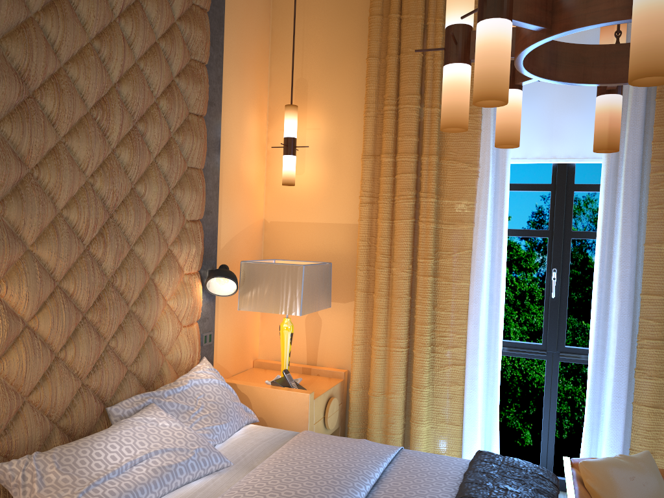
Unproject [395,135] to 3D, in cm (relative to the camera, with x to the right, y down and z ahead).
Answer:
(40, -79, 363)

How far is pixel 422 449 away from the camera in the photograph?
3581mm

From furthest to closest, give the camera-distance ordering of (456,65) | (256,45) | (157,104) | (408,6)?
(256,45)
(408,6)
(157,104)
(456,65)

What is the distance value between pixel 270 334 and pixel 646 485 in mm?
2523

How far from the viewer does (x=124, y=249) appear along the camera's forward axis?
2666 millimetres

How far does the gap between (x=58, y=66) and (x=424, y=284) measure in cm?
228

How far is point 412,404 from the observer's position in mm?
3611

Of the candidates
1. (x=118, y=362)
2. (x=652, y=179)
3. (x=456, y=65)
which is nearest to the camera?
(x=456, y=65)

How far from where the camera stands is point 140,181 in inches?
109

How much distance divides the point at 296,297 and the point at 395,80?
1499 mm

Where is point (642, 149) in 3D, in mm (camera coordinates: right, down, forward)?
(1727, -621, 3200)

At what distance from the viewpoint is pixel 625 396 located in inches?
127

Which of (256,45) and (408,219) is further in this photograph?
(256,45)

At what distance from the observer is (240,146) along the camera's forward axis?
3802 mm

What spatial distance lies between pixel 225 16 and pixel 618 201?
2.58m

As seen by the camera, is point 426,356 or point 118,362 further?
point 426,356

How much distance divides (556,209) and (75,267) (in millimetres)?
2845

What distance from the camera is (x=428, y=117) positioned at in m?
3.53

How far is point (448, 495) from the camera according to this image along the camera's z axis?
7.72 feet

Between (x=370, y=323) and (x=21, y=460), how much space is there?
218 centimetres

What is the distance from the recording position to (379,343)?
3655 millimetres

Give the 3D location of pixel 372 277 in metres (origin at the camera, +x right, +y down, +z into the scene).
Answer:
(0.26, 0.10, 3.74)

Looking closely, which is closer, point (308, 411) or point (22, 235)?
point (22, 235)
